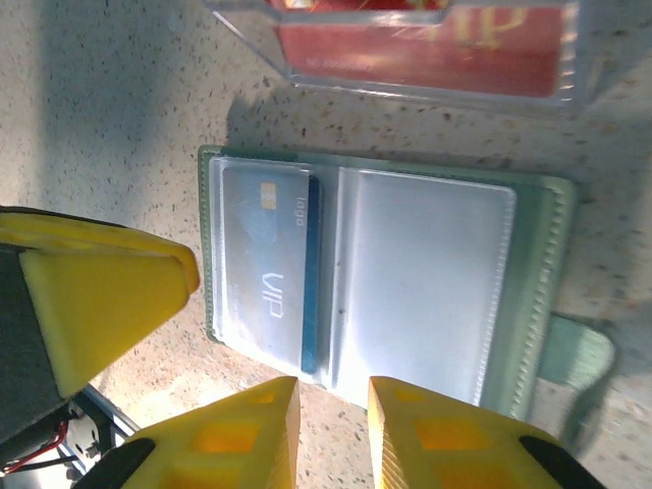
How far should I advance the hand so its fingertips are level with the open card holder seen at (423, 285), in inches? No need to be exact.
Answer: 2 in.
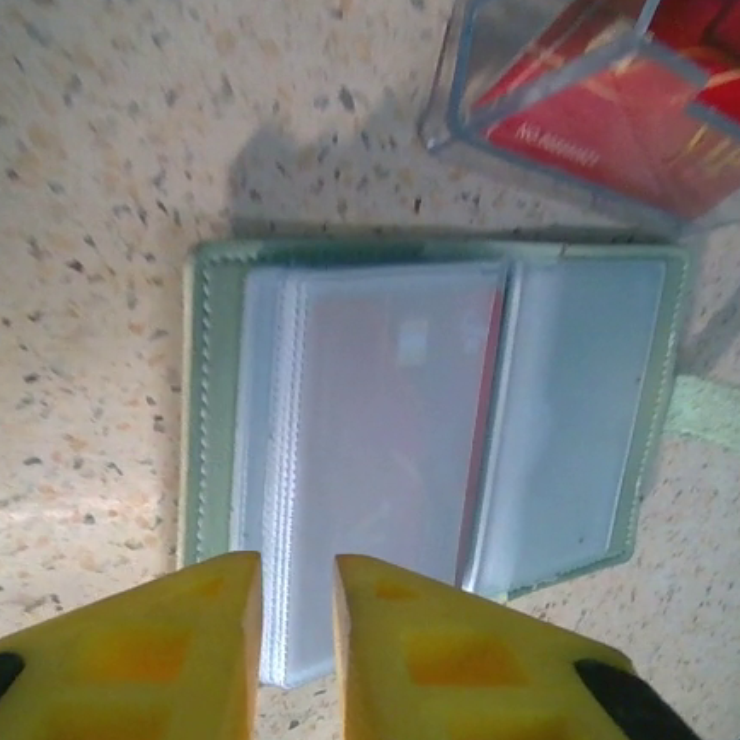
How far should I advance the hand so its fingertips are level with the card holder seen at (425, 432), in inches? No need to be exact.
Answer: 2 in.
